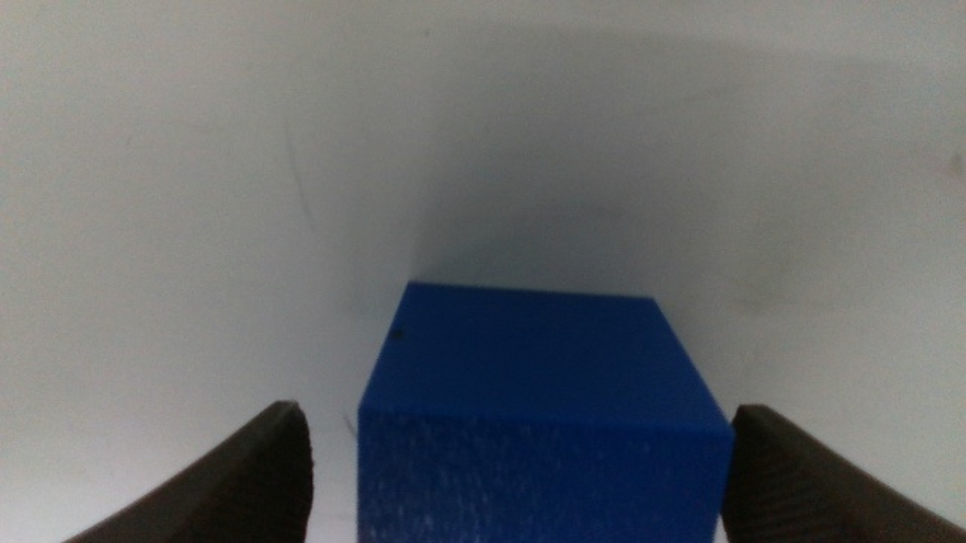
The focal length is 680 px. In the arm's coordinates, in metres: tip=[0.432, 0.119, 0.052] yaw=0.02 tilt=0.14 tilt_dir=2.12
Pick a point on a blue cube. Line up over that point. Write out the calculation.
Blue cube: pixel (542, 398)
Spot straight below the gripper: (521, 451)
Error right in the image ≈ 0.003 m
Error up in the image ≈ 0.015 m
Image right, in the arm's axes = (cos(yaw), sin(yaw)) = (cos(0.02), sin(0.02)) = (1.000, 0.020)
Image up, in the arm's axes = (-sin(yaw), cos(yaw)) = (-0.020, 1.000)
Move = error right × image right + error up × image up = 0.003 × (1.000, 0.020) + 0.015 × (-0.020, 1.000) = (0.003, 0.015) m
Target = tip + move = (0.432, 0.119) + (0.003, 0.015) = (0.435, 0.134) m
Length of the move = √(0.003² + 0.015²) = 0.015 m
Lined up before the move (within 0.02 m)? 0.015 < 0.02, so yes
